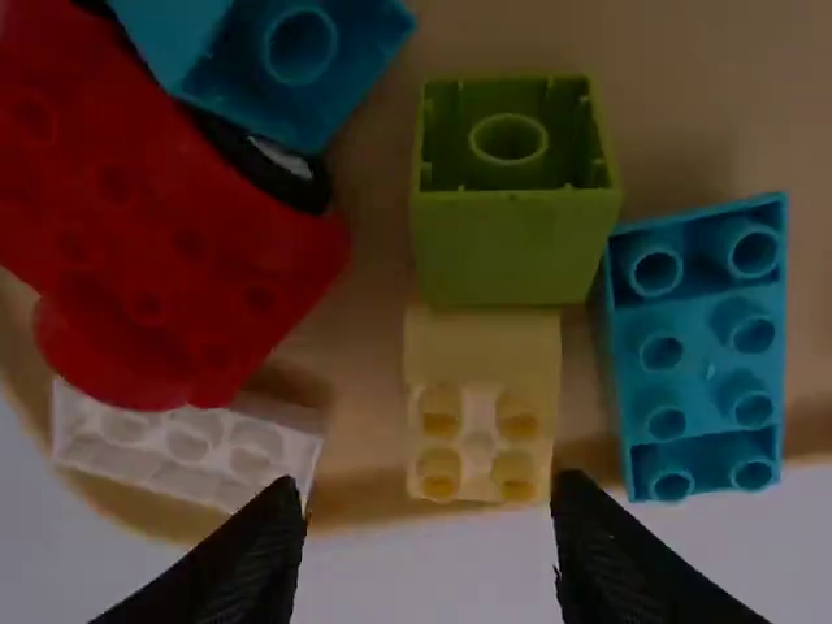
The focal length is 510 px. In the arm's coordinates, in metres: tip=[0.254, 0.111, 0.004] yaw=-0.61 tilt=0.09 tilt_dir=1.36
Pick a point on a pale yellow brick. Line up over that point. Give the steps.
Pale yellow brick: pixel (482, 442)
Going straight down, the gripper lands at: (432, 446)
Offset right in the picture ≈ 0.012 m
Offset up in the picture ≈ 0.001 m
Picture right, in the arm's axes = (cos(yaw), sin(yaw)) = (cos(-0.61), sin(-0.61)) = (0.820, -0.573)
Picture up, in the arm's axes = (-sin(yaw), cos(yaw)) = (0.573, 0.820)
Move = offset right × picture right + offset up × picture up = 0.012 × (0.820, -0.573) + 0.001 × (0.573, 0.820) = (0.010, -0.006) m
Target = tip + move = (0.254, 0.111) + (0.010, -0.006) = (0.264, 0.105) m
Distance to move = √(0.010² + (-0.006)²) = 0.012 m
Lined up before moving (within 0.02 m)? 0.012 < 0.02, so yes
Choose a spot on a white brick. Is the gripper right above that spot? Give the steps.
White brick: pixel (183, 449)
Going straight down, the gripper lands at: (432, 446)
Offset right in the picture ≈ -0.059 m
Offset up in the picture ≈ -0.007 m
Picture right, in the arm's axes = (cos(yaw), sin(yaw)) = (cos(-0.61), sin(-0.61)) = (0.820, -0.573)
Picture up, in the arm's axes = (-sin(yaw), cos(yaw)) = (0.573, 0.820)
Move = offset right × picture right + offset up × picture up = -0.059 × (0.820, -0.573) + (-0.007) × (0.573, 0.820) = (-0.052, 0.028) m
Target = tip + move = (0.254, 0.111) + (-0.052, 0.028) = (0.202, 0.139) m
Distance to move = √((-0.052)² + 0.028²) = 0.059 m
Lined up (within 0.02 m)? 0.059 ≥ 0.02, so no
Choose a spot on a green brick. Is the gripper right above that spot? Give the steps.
Green brick: pixel (515, 247)
Going straight down, the gripper lands at: (432, 446)
Offset right in the picture ≈ 0.014 m
Offset up in the picture ≈ 0.046 m
Picture right, in the arm's axes = (cos(yaw), sin(yaw)) = (cos(-0.61), sin(-0.61)) = (0.820, -0.573)
Picture up, in the arm's axes = (-sin(yaw), cos(yaw)) = (0.573, 0.820)
Move = offset right × picture right + offset up × picture up = 0.014 × (0.820, -0.573) + 0.046 × (0.573, 0.820) = (0.038, 0.030) m
Target = tip + move = (0.254, 0.111) + (0.038, 0.030) = (0.292, 0.141) m
Distance to move = √(0.038² + 0.030²) = 0.048 m
Lined up (within 0.02 m)? 0.048 ≥ 0.02, so no
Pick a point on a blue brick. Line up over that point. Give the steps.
Blue brick: pixel (703, 346)
Going straight down, the gripper lands at: (432, 446)
Offset right in the picture ≈ 0.053 m
Offset up in the picture ≈ 0.026 m
Picture right, in the arm's axes = (cos(yaw), sin(yaw)) = (cos(-0.61), sin(-0.61)) = (0.820, -0.573)
Picture up, in the arm's axes = (-sin(yaw), cos(yaw)) = (0.573, 0.820)
Move = offset right × picture right + offset up × picture up = 0.053 × (0.820, -0.573) + 0.026 × (0.573, 0.820) = (0.058, -0.009) m
Target = tip + move = (0.254, 0.111) + (0.058, -0.009) = (0.312, 0.102) m
Distance to move = √(0.058² + (-0.009)²) = 0.059 m
Lined up before moving (within 0.02 m)? 0.059 ≥ 0.02, so no
